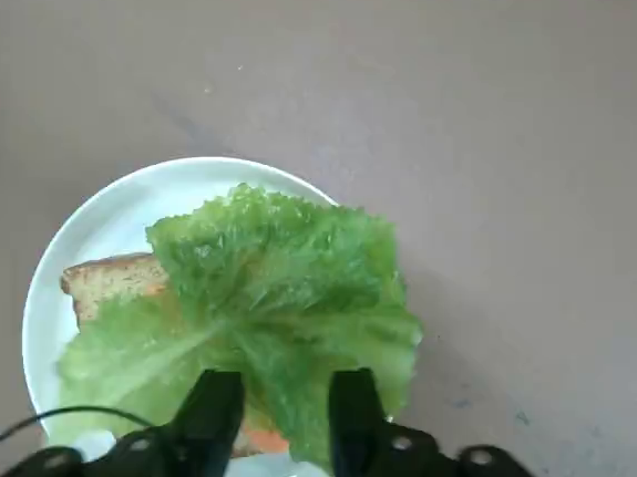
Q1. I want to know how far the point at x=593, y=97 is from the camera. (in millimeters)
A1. 216 millimeters

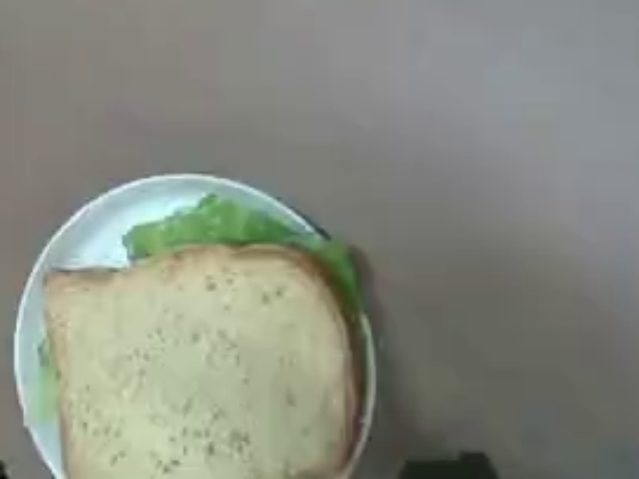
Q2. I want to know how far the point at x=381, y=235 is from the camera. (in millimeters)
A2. 432 millimeters

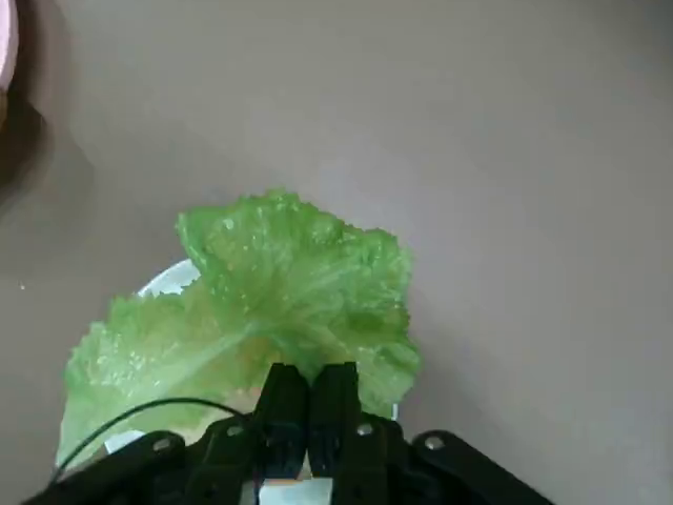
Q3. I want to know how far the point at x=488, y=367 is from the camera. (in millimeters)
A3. 262 millimeters

